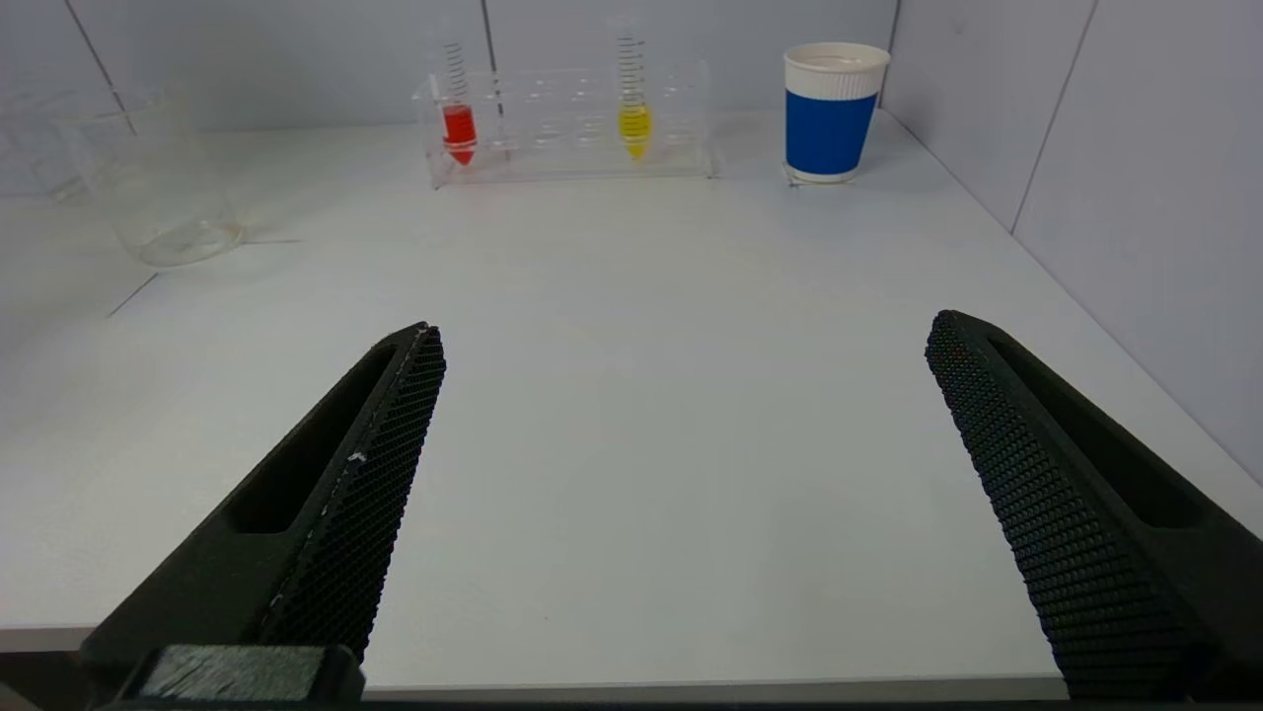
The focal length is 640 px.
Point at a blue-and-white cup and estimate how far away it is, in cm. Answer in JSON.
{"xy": [835, 70], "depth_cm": 45.4}
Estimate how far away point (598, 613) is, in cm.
23.2
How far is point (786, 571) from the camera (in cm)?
24.3
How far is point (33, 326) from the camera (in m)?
0.397
